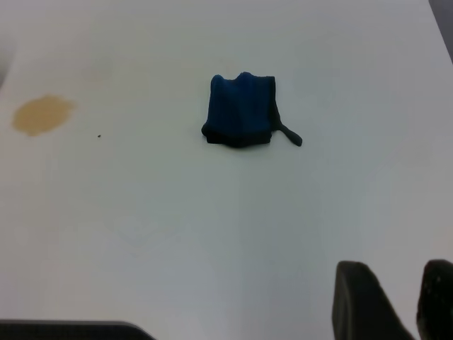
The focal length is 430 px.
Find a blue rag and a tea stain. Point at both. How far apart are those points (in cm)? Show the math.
Blue rag: pixel (241, 112), depth ~ 59.1 cm
Tea stain: pixel (42, 115), depth ~ 60.8 cm
Offset across the image ~ 27.8 cm
Depth offset = 60.8 - 59.1 = 1.7 cm
Straight-line distance = sqrt(offset across the image**2 + depth offset**2) = sqrt(27.8**2 + 1.7**2) = 27.9 cm
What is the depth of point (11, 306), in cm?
46.7
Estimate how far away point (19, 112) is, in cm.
61.0
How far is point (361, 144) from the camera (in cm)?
57.9
